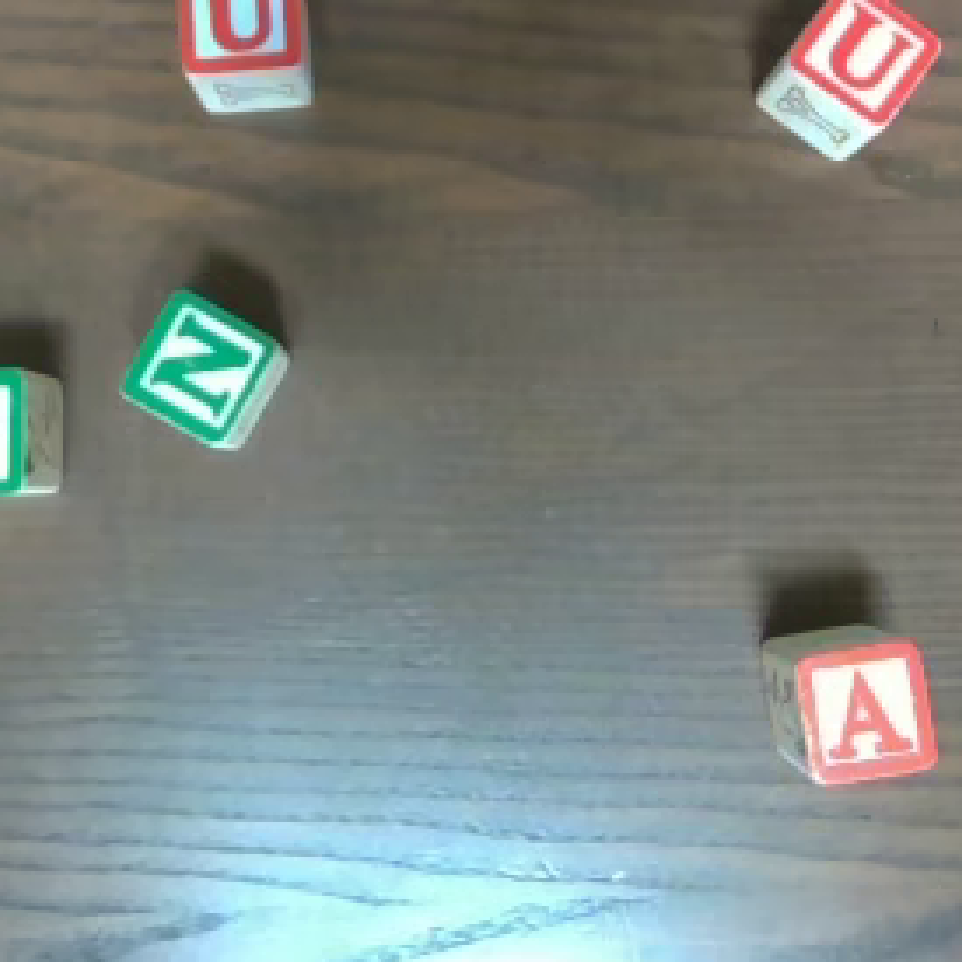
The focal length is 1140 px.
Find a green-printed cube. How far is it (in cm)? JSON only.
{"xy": [204, 376], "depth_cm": 27.3}
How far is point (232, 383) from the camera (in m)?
0.273
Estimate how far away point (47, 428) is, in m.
0.287
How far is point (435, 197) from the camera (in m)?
0.311
